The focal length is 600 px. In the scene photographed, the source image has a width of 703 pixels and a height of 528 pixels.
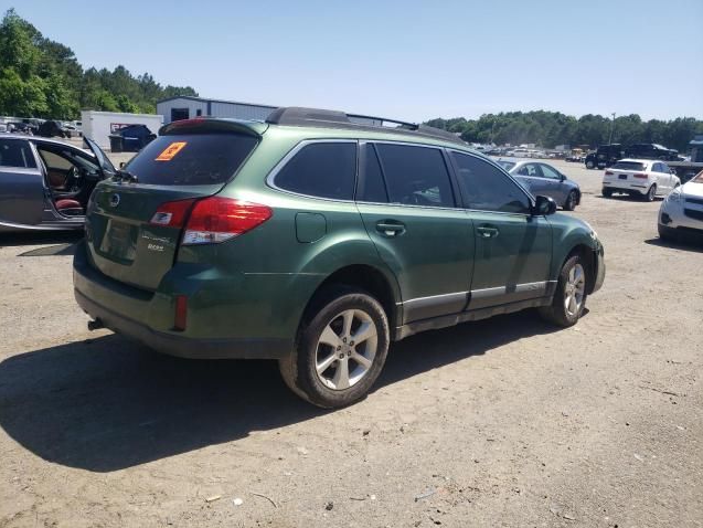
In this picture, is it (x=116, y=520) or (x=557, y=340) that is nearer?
(x=116, y=520)

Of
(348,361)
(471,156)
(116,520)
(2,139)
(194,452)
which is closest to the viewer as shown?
(116,520)

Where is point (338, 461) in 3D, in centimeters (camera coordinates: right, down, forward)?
(-7, 109, 331)

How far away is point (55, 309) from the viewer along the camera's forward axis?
5767 millimetres

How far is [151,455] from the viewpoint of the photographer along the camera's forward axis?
10.6 ft

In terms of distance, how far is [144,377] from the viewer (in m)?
4.25

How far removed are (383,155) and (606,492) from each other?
2.53 metres

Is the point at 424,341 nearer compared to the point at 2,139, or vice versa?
the point at 424,341

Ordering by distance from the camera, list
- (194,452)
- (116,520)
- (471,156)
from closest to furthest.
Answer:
(116,520) → (194,452) → (471,156)

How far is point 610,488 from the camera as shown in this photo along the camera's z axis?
10.5ft

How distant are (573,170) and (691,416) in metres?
46.8

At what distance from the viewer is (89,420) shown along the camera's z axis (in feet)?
11.7

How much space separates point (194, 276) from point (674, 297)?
6797 millimetres

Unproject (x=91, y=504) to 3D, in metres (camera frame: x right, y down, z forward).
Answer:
(-1.21, 1.11, 2.78)

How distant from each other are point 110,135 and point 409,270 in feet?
136

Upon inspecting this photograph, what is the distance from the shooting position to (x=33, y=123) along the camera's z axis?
5197 cm

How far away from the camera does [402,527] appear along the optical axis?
2.77 m

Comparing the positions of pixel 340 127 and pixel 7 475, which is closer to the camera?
pixel 7 475

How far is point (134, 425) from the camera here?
140 inches

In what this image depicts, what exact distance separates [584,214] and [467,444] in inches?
616

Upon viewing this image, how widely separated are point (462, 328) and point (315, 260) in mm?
2790

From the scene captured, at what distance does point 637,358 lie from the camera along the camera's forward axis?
5342 millimetres

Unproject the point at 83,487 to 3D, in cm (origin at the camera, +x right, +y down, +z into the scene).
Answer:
(-130, 108, 290)
